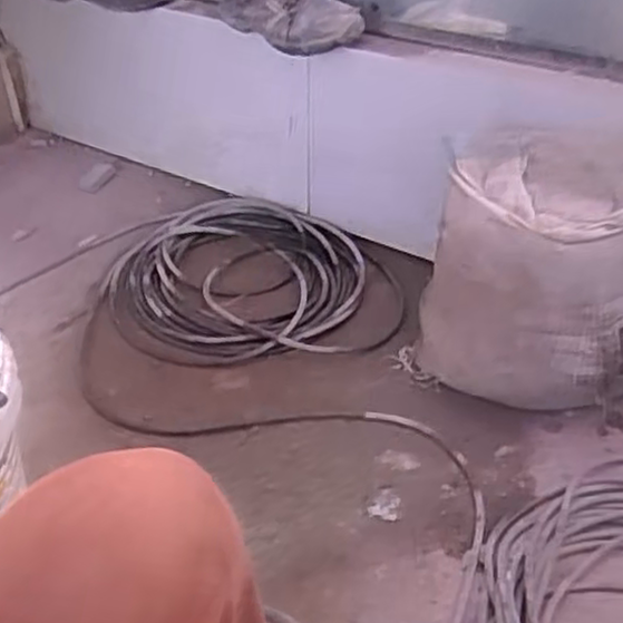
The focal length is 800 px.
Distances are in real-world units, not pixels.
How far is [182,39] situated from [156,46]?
0.251 ft

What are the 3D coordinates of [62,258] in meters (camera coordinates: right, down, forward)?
(-0.472, -0.102, 1.484)

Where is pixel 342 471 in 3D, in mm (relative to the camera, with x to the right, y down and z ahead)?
(39, 205, 1032)

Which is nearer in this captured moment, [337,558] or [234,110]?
[337,558]

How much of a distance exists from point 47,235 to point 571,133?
3.223 feet

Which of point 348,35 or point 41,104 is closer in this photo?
point 348,35

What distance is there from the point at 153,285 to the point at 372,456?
51.1cm

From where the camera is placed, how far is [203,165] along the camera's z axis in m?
1.649

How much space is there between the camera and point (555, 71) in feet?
3.933

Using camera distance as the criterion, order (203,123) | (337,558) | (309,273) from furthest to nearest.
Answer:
(203,123)
(309,273)
(337,558)

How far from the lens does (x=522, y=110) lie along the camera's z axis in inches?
47.23

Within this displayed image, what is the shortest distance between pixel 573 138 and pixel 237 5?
584 millimetres

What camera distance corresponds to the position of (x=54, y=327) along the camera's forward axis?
1.270 meters

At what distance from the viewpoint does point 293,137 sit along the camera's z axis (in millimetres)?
1454

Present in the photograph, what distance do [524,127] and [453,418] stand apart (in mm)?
425

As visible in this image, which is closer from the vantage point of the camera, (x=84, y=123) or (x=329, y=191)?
(x=329, y=191)

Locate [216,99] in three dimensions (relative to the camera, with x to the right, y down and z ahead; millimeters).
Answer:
(-180, -401, 1497)

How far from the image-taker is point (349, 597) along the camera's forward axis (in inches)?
35.06

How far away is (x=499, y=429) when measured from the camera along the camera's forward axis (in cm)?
110.3

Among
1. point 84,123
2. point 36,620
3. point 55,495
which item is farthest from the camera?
point 84,123

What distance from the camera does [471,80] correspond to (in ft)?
4.037

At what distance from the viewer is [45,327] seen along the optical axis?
1.272m

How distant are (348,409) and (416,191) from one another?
0.472m
